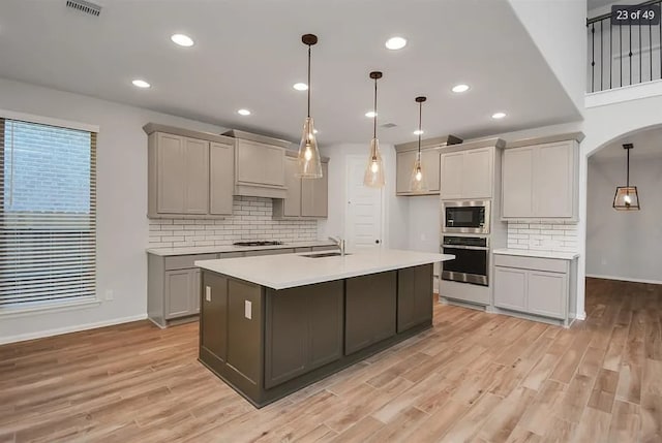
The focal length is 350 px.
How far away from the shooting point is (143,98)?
3971 millimetres

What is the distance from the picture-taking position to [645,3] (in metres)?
4.70

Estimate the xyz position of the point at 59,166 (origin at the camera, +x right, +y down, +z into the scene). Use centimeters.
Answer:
(-293, -59, 377)

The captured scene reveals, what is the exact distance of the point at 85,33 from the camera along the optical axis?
8.43 ft

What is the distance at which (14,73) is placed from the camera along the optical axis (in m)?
3.35

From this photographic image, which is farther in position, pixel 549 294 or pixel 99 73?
pixel 549 294

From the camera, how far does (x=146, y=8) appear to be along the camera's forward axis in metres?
2.26

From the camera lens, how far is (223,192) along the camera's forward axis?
476 centimetres

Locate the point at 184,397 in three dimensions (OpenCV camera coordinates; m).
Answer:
(-1.05, 1.27, 2.51)

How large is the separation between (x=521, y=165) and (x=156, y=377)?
16.2ft

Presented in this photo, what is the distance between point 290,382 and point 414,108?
10.7 feet

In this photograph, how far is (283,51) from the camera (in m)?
2.79

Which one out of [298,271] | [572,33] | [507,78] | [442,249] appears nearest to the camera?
[298,271]

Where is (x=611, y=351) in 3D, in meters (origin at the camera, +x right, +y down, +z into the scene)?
(2.78, 1.29, 3.46)

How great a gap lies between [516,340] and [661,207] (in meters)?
5.88

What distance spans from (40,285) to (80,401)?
1.90m

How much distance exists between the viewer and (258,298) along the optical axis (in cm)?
243

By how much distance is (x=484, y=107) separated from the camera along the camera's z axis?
4125 mm

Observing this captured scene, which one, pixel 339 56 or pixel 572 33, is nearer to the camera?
pixel 339 56

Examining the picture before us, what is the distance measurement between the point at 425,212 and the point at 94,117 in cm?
500

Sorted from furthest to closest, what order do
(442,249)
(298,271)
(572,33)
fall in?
1. (442,249)
2. (572,33)
3. (298,271)

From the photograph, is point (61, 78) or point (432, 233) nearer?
point (61, 78)

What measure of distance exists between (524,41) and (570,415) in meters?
2.67
